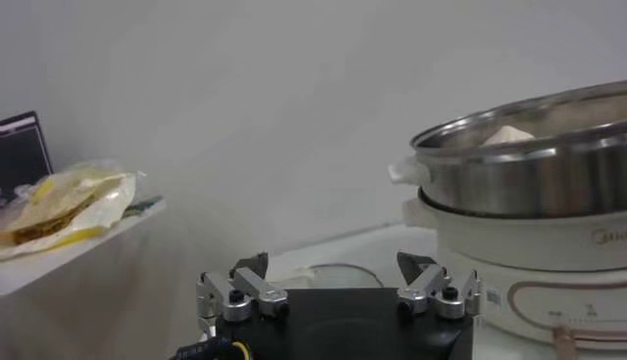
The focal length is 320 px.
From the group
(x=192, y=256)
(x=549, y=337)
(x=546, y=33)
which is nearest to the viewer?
(x=549, y=337)

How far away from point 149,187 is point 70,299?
1.332 feet

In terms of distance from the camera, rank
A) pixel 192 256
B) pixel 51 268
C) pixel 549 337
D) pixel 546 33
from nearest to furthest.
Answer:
pixel 549 337 < pixel 51 268 < pixel 546 33 < pixel 192 256

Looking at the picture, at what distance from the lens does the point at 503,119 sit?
499mm

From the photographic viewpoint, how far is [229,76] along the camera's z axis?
2.250 feet

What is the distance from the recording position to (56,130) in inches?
28.44

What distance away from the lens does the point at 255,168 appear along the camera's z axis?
0.736 m

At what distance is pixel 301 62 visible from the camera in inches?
26.45

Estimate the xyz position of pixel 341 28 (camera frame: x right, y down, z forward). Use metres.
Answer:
(0.051, -0.313, 0.652)

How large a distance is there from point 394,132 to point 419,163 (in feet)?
1.061

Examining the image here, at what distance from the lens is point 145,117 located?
2.342 ft

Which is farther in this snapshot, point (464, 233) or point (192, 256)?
point (192, 256)

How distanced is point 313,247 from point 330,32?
467mm

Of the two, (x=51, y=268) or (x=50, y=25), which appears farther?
(x=50, y=25)

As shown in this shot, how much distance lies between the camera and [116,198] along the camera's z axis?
0.537m

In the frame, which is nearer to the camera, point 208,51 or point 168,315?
point 208,51

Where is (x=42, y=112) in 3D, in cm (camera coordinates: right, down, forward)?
(-61.3, -15.7, 71.2)

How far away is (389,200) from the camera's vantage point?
0.741 metres

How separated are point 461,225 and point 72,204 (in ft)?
1.927

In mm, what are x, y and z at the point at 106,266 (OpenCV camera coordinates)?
(-539, 214, 817)

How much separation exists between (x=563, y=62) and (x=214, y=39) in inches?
28.20

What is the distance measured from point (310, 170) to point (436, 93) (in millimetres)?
316

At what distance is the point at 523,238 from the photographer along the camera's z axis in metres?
0.307
